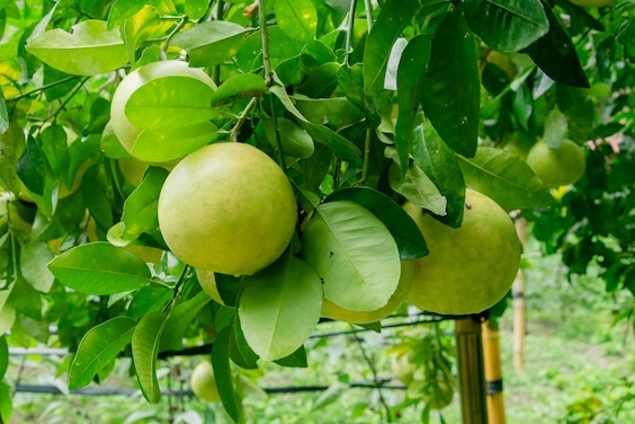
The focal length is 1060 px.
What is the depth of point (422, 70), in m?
1.044
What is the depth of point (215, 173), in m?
1.006
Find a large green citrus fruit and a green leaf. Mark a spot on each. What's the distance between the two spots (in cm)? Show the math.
Large green citrus fruit: pixel (227, 209), depth ≈ 99.3 cm
Green leaf: pixel (454, 85), depth ≈ 104.5 cm
Gap in the image plane ≈ 25.1 cm
Depth gap = 104.5 − 99.3 = 5.2 cm
Straight-line distance = √(gap in the image plane² + depth gap²) = √(25.1² + 5.2²) = 25.6 cm
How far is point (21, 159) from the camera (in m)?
1.486
